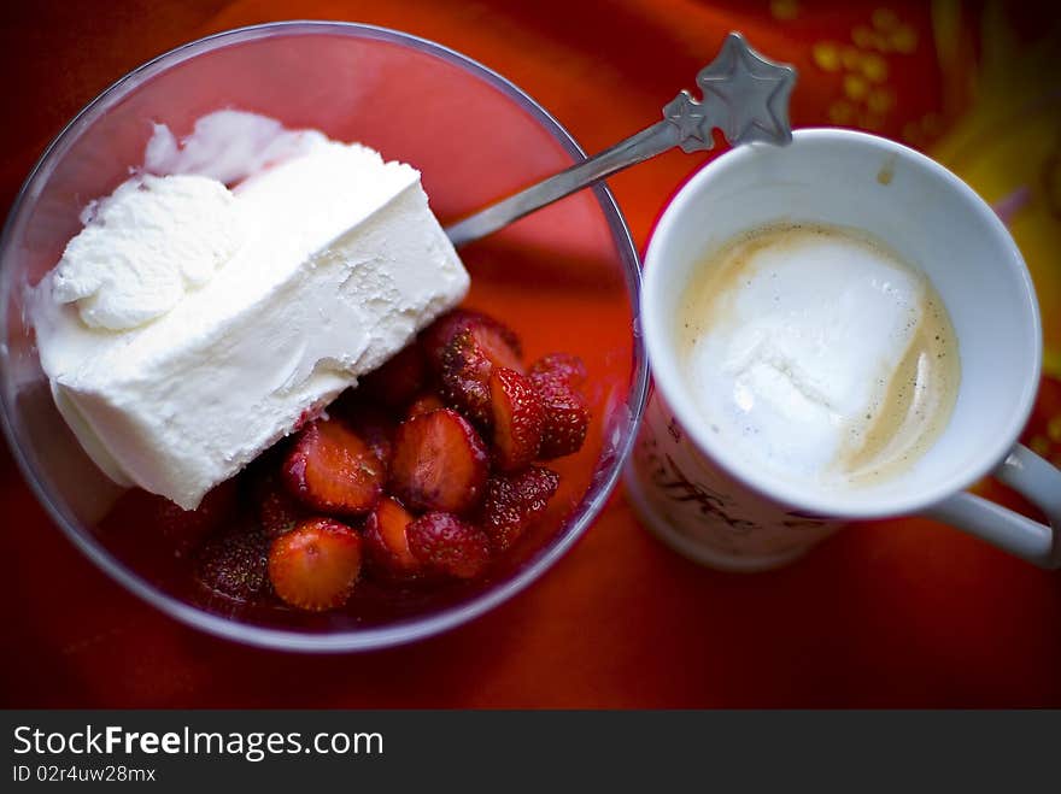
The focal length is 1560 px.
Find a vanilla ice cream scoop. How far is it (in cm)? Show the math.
Pixel: (234, 303)
Opposite edges: (60, 407), (422, 190)
Size in pixels = sqrt((422 - 60)**2 + (407 - 190)**2) = 422 px
True size ~ 9.0 cm
Distance from the camera = focal length * true size / size in pixels = 1560 * 9.0 / 422 = 33.3 cm
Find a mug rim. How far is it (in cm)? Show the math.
Pixel: (792, 488)
Opposite edges: (648, 246), (1013, 441)
Size in pixels = sqrt((1013 - 648)**2 + (441 - 246)**2) = 414 px
True size ~ 7.9 cm
Distance from the camera = focal length * true size / size in pixels = 1560 * 7.9 / 414 = 29.8 cm
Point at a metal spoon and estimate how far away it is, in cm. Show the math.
Pixel: (683, 124)
Opposite edges: (451, 237), (793, 71)
Size in pixels = sqrt((793 - 451)**2 + (237 - 71)**2) = 380 px
True size ~ 7.7 cm
Distance from the camera = focal length * true size / size in pixels = 1560 * 7.7 / 380 = 31.6 cm
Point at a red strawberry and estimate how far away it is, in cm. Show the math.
Pixel: (438, 463)
Opposite edges: (425, 413), (452, 512)
Size in pixels = sqrt((452 - 425)**2 + (512 - 413)**2) = 103 px
True size ~ 2.2 cm
Distance from the camera = focal length * true size / size in pixels = 1560 * 2.2 / 103 = 33.3 cm
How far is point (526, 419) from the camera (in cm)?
33.3
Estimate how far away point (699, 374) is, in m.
0.319
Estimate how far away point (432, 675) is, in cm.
36.1
